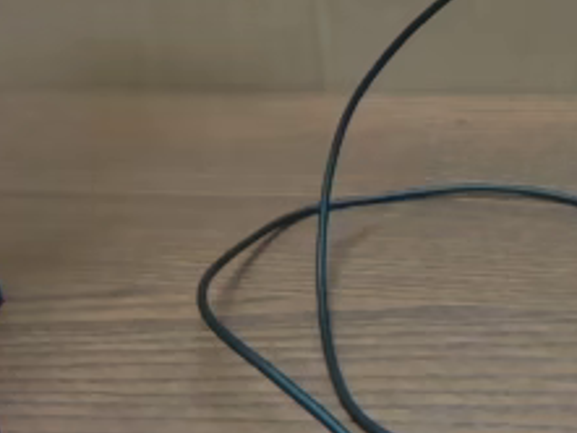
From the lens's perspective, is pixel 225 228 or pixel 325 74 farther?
pixel 325 74

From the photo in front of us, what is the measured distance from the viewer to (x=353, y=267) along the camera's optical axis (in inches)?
17.54

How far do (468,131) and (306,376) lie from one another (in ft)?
0.81

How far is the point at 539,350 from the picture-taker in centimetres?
37.2

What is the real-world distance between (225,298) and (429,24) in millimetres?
277

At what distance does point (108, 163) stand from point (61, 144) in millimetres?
54

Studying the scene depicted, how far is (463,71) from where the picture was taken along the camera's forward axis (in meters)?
0.61

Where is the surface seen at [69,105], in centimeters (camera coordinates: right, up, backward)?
(-16.7, 8.8, -68.6)

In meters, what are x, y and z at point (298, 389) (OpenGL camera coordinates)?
(0.006, -0.067, -0.344)

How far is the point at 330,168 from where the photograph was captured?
0.46m

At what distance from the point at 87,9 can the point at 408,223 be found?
34.4 cm

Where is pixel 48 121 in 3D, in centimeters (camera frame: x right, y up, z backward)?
(-17.5, 7.3, -65.9)

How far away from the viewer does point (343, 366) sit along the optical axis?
382 millimetres

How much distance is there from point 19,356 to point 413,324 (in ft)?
0.60

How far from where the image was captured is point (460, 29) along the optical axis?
59.7 cm

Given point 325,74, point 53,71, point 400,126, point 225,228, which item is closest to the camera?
point 225,228

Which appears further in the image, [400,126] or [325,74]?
[325,74]

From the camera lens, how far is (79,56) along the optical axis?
2.303 feet

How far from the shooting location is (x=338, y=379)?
37.3 centimetres

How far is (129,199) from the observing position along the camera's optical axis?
1.778ft

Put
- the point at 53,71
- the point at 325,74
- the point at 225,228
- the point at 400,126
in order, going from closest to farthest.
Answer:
the point at 225,228 < the point at 400,126 < the point at 325,74 < the point at 53,71

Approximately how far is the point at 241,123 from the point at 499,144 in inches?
7.43

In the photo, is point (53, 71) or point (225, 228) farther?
point (53, 71)
